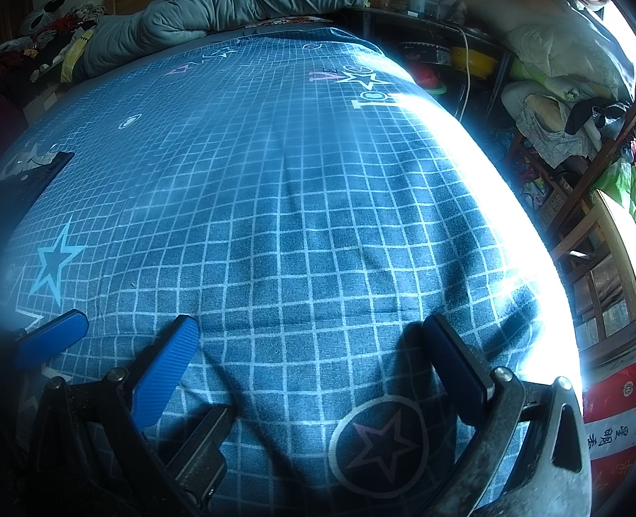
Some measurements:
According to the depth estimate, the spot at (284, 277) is 10.8 cm from the camera.
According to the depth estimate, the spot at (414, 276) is 11.0 cm from the camera.
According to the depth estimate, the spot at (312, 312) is 10.1 cm from the camera.
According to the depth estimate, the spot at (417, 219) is 12.5 cm from the camera.
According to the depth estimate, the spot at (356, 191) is 13.4 cm from the camera.
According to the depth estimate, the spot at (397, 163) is 14.6 cm from the camera.
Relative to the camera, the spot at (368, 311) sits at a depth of 10.1 cm.
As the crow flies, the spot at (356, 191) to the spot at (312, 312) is 6.9 cm.
